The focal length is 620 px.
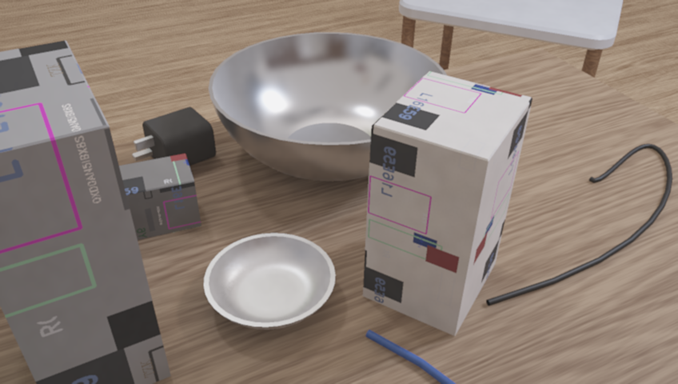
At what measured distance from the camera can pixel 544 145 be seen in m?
0.562

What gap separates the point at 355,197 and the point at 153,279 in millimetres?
168

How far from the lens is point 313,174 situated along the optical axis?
46.6cm

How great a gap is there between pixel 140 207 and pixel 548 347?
0.288 metres

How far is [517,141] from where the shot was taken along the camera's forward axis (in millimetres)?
358

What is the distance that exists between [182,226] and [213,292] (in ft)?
0.278

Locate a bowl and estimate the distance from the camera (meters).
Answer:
(269, 281), 0.415 meters

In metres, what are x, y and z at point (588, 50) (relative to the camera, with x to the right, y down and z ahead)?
(0.485, -0.275, 1.200)

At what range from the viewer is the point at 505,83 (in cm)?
65.8

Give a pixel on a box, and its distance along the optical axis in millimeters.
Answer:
[440, 196], 331 millimeters

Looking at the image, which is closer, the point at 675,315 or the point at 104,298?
the point at 104,298

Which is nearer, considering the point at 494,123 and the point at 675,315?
the point at 494,123

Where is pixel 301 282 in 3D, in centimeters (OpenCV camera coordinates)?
(-2.6, 6.1, 41.4)

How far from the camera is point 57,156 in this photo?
9.92 inches

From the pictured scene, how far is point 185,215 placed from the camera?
45.4 centimetres

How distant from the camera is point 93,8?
249.2 centimetres

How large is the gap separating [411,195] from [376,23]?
2164 mm

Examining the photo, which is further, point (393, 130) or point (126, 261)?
point (393, 130)

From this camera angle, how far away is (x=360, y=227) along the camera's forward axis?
467 mm
